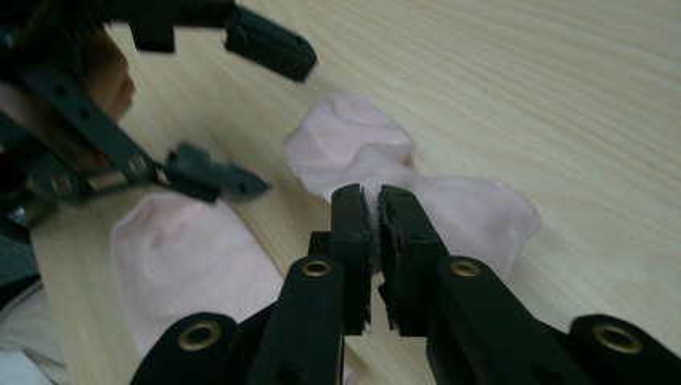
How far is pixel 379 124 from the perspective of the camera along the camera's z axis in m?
0.201

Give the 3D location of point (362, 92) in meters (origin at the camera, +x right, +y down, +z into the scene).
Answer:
(0.015, -0.068, 0.238)

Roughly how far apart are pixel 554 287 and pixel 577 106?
0.349ft

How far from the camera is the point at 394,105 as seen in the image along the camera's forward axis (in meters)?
0.227

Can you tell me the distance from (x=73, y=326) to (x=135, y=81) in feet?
0.681

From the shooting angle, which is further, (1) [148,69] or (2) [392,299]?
(1) [148,69]

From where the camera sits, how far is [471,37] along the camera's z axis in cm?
23.8

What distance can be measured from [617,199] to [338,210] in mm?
158

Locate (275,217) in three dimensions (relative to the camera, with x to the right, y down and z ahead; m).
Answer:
(-0.039, 0.015, 0.209)

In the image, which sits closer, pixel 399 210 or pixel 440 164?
pixel 399 210

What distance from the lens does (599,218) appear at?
0.546ft

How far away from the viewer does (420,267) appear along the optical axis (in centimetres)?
7.3

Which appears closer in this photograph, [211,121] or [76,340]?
[76,340]

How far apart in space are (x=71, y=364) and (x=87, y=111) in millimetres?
160

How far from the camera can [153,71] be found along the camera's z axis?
309 mm

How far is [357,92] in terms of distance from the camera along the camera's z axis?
239 mm

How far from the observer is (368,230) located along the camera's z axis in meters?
0.084
